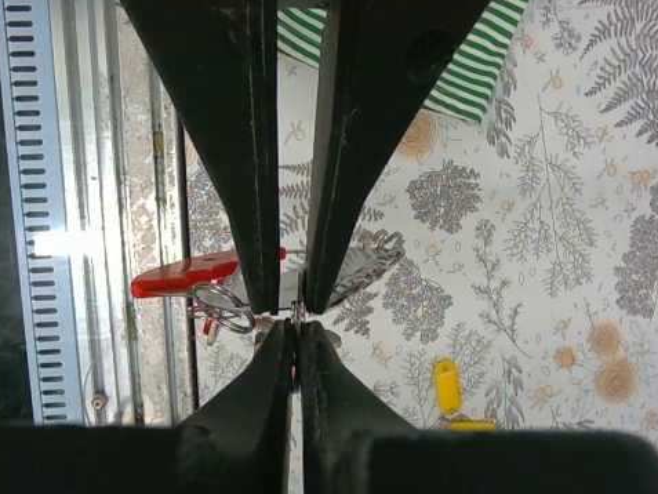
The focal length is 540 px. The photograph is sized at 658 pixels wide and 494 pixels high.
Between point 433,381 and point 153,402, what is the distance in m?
0.237

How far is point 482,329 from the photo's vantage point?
46.7 cm

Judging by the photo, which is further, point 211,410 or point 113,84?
point 113,84

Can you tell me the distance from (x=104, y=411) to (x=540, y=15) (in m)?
0.479

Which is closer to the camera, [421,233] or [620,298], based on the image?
[421,233]

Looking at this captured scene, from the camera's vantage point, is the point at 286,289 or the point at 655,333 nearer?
the point at 286,289

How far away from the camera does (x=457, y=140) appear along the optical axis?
0.446 m

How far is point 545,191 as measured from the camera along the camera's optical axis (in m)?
0.460

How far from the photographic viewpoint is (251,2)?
0.076m

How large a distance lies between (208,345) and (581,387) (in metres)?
0.329

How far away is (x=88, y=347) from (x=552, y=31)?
453mm

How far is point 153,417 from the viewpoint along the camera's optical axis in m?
0.439

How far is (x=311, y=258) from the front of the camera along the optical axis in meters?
0.129

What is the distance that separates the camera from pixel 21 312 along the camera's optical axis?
1.360 ft

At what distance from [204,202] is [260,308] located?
0.303 metres

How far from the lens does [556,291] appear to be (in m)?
0.472

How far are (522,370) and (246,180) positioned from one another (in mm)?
431

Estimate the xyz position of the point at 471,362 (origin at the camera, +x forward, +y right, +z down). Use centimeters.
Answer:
(46.9, 12.2, 9.9)

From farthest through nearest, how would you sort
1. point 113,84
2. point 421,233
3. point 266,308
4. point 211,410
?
point 421,233 → point 113,84 → point 266,308 → point 211,410

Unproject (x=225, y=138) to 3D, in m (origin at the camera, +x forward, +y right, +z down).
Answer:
(0.097, -0.019, -0.019)

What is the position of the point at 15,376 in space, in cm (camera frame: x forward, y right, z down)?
(42.0, -25.4, 10.5)

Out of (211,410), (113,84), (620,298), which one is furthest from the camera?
(620,298)

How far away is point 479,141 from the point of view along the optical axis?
448 mm
